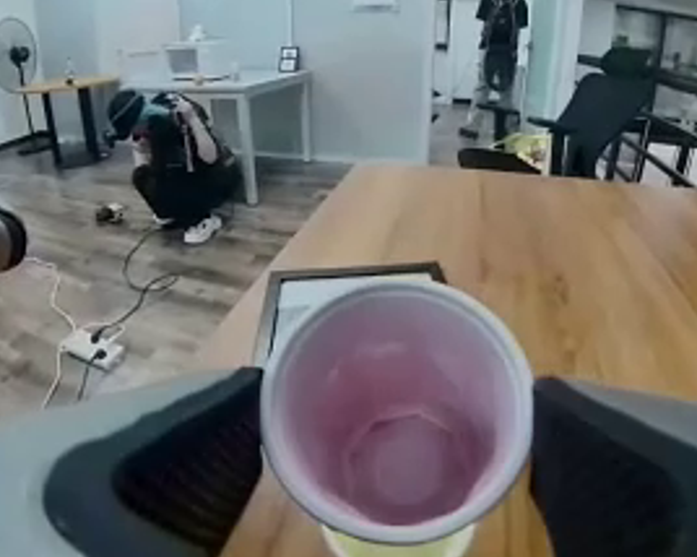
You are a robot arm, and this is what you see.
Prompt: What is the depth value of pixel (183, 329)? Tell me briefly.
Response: Estimated at 5.1 feet.

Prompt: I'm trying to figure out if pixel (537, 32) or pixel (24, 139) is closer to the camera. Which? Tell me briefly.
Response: Pixel (537, 32), it seems.

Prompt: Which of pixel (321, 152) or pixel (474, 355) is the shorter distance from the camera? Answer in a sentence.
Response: Pixel (474, 355) is closer.

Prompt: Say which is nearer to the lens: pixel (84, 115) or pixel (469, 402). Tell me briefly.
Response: Closer: pixel (469, 402)

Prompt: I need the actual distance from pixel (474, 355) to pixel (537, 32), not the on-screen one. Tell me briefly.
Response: Close to 12.2 feet.

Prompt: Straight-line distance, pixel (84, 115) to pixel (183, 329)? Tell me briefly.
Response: Just about 10.0 feet.

